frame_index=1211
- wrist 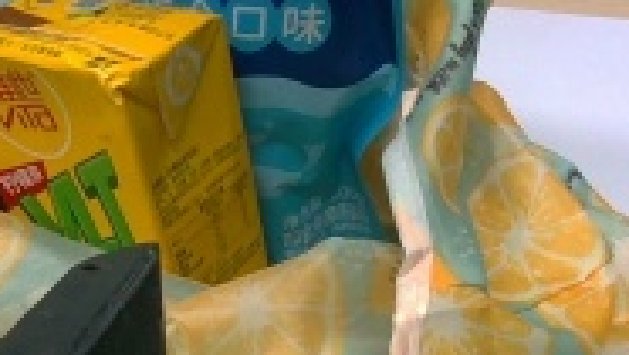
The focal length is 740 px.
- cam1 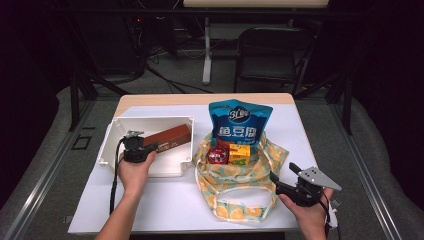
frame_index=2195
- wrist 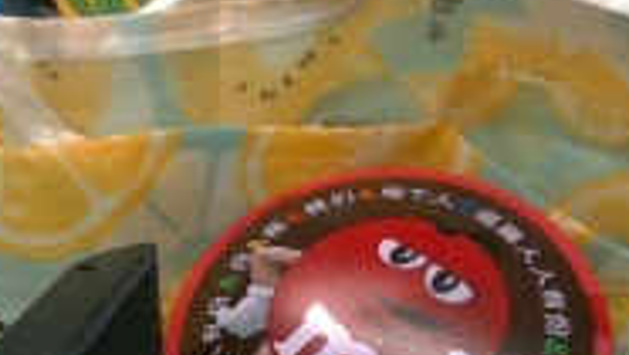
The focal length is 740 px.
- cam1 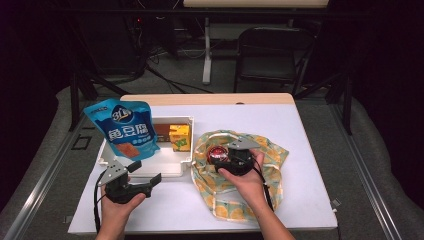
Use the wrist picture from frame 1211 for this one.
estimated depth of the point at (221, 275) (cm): 22
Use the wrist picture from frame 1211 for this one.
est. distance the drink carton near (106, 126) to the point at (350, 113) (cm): 8
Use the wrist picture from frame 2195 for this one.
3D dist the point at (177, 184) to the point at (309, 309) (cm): 3
